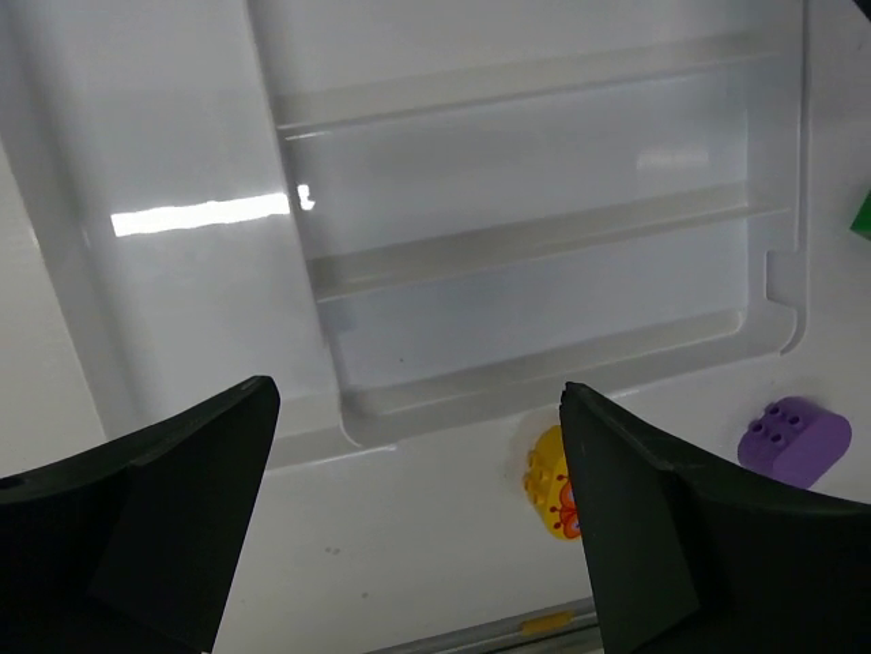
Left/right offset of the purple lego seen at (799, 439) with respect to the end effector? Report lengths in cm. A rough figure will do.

From here, 24 cm right.

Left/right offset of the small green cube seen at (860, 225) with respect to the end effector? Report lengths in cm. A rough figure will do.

From here, 28 cm right.

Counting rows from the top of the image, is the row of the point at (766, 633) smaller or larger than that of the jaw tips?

The row number is larger for the point at (766, 633).

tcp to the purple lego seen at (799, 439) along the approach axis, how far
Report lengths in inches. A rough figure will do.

About 3 in.

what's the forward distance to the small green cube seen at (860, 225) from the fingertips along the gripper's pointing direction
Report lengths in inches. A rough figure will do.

Around 7 in to go.

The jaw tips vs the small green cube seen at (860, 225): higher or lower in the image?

The jaw tips are lower in the image.

